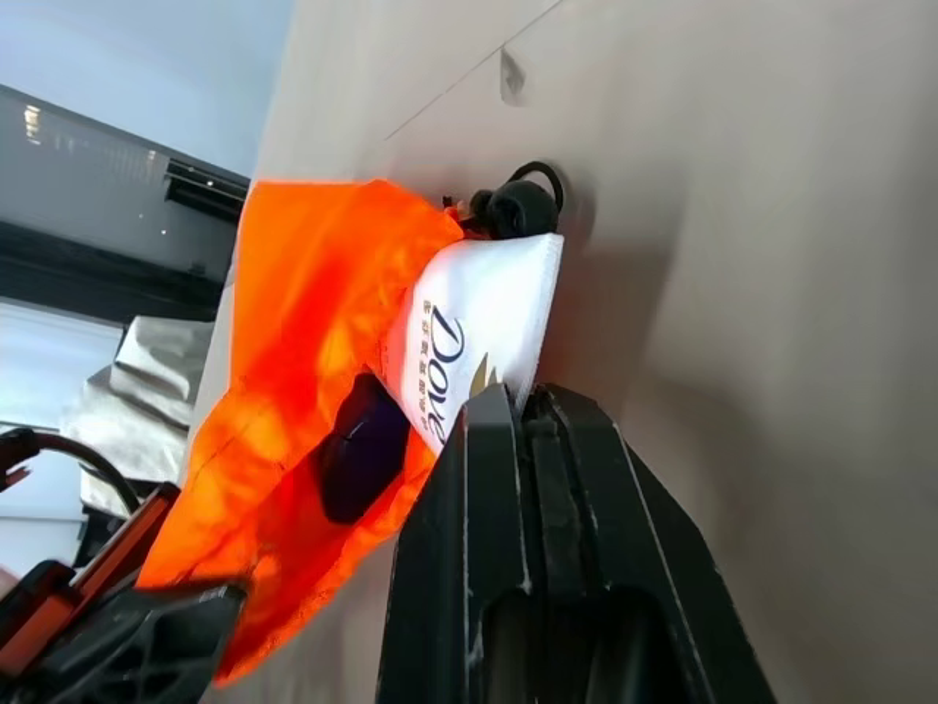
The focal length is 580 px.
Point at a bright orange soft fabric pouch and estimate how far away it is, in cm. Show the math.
Location: (330, 255)
Edge pixels: (242, 674), (382, 182)
Span in the image = sqrt((382 - 242)^2 + (674 - 182)^2) = 512 px
Actual span: about 13.1 cm
Depth = focal length * actual span / span in the image = 580 * 13.1 / 512 = 14.8 cm
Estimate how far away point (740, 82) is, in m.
0.10
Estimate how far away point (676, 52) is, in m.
0.12
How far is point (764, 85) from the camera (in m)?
0.10
